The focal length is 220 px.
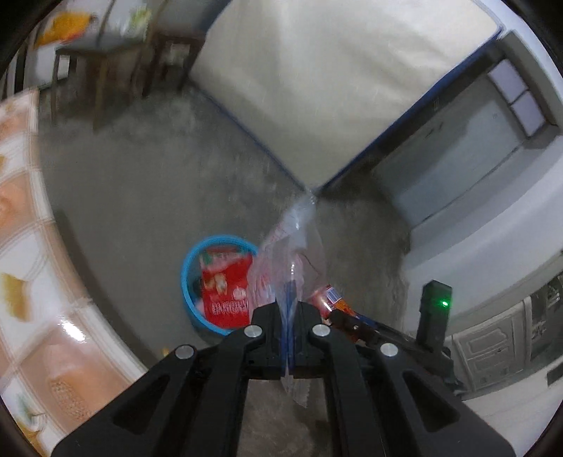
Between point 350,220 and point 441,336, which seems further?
point 350,220

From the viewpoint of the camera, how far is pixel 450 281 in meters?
1.09

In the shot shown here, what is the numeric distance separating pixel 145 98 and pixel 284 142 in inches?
34.52

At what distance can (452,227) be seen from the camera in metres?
1.40

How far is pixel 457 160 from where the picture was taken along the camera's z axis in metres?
1.46

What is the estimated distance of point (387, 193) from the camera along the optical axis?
2.06 metres

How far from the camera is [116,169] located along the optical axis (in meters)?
0.64

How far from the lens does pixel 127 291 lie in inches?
19.79

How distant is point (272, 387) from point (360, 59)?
4.626 ft

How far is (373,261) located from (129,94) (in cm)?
184.1

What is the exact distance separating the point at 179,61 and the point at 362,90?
102.2 centimetres

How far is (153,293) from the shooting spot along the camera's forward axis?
0.55 m

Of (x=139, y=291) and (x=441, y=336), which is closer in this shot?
(x=441, y=336)

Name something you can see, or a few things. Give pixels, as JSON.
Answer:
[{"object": "clear plastic bag", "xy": [292, 246]}]

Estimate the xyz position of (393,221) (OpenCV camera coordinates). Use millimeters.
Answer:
(1100, -135, 1875)

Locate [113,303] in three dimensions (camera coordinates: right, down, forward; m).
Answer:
(-0.472, 0.195, 0.457)

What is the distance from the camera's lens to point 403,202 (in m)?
2.01

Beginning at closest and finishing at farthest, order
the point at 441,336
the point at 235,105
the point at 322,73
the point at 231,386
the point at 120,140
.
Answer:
the point at 231,386 → the point at 441,336 → the point at 120,140 → the point at 322,73 → the point at 235,105
